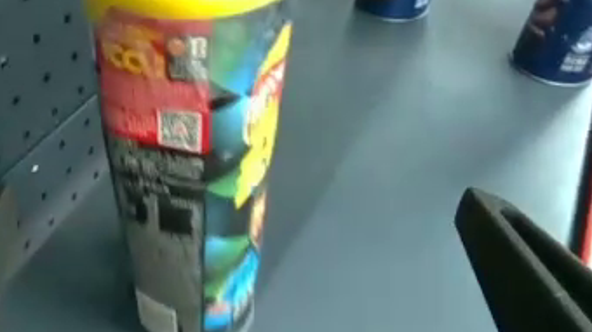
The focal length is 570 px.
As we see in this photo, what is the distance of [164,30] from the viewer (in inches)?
6.68

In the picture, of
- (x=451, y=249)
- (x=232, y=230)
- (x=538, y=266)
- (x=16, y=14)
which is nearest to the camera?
(x=538, y=266)

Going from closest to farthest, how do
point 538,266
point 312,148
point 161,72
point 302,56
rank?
point 538,266, point 161,72, point 312,148, point 302,56

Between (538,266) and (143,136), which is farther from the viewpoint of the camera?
(143,136)

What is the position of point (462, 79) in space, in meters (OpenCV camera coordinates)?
(0.132, -0.069, 0.516)

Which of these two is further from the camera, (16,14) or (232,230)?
(16,14)

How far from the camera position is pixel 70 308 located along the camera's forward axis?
308 millimetres

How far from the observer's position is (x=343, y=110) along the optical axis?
1.551 feet

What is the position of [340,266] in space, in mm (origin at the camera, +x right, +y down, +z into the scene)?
(26, 62, 355)

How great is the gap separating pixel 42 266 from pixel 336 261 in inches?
7.07

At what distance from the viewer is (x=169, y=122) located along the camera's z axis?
0.193 m

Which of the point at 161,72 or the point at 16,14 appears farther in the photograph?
the point at 16,14

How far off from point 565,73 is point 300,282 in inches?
11.89

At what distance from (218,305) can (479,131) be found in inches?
10.84

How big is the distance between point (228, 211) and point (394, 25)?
394 millimetres

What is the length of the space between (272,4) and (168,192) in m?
0.081

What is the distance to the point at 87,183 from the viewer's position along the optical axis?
15.01 inches

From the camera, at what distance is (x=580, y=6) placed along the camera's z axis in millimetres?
478

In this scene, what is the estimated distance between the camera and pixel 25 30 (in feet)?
1.003

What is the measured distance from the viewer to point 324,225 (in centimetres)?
37.8

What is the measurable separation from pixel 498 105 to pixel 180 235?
0.339m

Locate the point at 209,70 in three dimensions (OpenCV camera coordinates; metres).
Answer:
(-0.027, -0.029, 0.181)

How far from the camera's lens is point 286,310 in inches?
12.84
